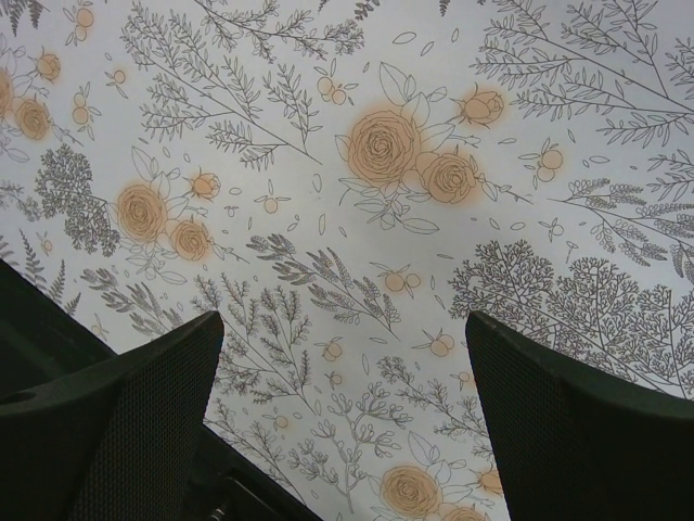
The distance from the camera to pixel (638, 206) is 8.3 inches.
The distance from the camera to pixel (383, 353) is 10.4 inches.
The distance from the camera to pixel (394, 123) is 9.2 inches.
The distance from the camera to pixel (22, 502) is 2.5 inches.
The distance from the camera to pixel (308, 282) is 10.5 inches.
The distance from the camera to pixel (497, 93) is 8.6 inches.
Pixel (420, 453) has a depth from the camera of 10.7 inches.
